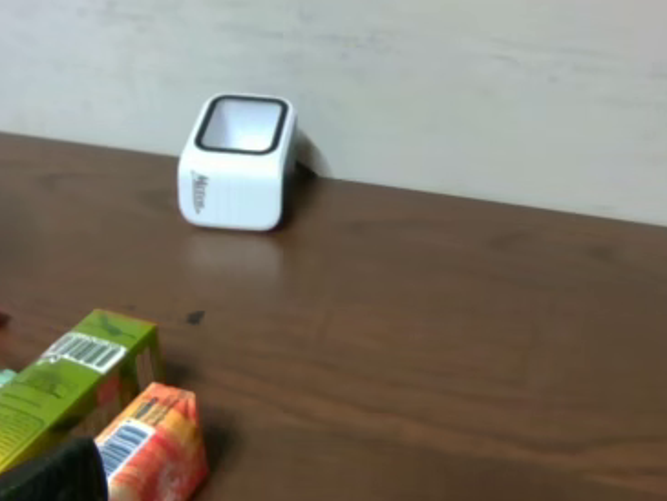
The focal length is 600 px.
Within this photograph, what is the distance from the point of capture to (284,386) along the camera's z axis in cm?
35.0

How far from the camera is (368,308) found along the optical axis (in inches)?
16.65

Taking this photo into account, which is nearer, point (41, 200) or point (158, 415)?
point (158, 415)

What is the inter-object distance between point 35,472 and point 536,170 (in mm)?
554

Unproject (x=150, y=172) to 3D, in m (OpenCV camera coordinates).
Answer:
(-0.183, -0.078, 0.627)

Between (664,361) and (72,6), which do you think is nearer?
(664,361)

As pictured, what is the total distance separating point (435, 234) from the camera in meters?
0.53

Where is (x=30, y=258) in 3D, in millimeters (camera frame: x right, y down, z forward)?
(-229, 7, 474)

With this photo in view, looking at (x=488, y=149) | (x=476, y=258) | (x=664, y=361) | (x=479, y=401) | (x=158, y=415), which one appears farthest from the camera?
(x=488, y=149)

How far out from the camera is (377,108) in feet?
1.92

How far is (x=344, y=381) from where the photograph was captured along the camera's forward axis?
1.167ft

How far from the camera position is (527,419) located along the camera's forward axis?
1.076 ft

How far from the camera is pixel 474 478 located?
292 mm

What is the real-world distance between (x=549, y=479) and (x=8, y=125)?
0.69 metres

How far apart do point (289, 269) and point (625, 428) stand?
0.862 feet

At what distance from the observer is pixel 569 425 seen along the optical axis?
0.32 m

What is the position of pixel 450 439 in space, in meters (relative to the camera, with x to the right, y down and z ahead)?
(0.064, 0.103, 0.314)

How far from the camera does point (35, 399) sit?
260 millimetres

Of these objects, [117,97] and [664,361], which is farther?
[117,97]

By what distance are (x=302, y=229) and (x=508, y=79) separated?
0.769 ft

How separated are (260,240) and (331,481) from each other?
25.6 centimetres

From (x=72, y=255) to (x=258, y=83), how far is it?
9.79 inches

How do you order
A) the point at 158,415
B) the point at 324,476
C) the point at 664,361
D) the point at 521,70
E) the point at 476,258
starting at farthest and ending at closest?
the point at 521,70 > the point at 476,258 > the point at 664,361 > the point at 324,476 > the point at 158,415
